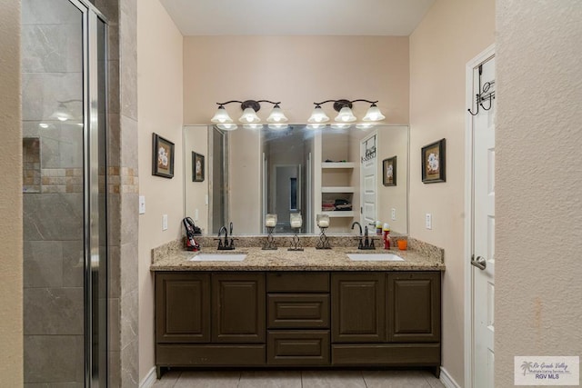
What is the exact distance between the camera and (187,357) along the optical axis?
2.13 m

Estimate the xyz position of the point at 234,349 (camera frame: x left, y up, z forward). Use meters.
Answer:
(0.43, -1.18, 2.14)

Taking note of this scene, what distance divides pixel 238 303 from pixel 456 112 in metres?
2.10

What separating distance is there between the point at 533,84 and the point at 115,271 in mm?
2074

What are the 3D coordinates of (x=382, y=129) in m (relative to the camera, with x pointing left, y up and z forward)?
(-0.90, 0.64, 2.76)

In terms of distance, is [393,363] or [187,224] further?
[187,224]

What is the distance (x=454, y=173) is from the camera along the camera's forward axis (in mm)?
1982

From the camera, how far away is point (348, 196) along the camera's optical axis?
2.82m

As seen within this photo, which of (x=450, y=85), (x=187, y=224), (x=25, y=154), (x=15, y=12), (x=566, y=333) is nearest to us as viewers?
(x=566, y=333)

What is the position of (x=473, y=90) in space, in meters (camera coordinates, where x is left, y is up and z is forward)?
(-1.16, 0.66, 1.79)

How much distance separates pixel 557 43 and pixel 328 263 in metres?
1.83

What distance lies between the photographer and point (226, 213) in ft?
9.18

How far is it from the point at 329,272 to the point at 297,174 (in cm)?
107

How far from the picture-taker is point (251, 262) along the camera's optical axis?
7.19 feet

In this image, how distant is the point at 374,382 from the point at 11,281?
2256 millimetres

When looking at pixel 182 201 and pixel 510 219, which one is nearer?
pixel 510 219

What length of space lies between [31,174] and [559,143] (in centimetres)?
226

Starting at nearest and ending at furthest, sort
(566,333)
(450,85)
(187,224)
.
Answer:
(566,333), (450,85), (187,224)

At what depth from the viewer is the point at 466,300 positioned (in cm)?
185

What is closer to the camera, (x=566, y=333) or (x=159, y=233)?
(x=566, y=333)

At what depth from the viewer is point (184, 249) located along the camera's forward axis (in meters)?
2.62

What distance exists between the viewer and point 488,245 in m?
1.69

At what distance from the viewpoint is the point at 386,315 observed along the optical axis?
2145 millimetres
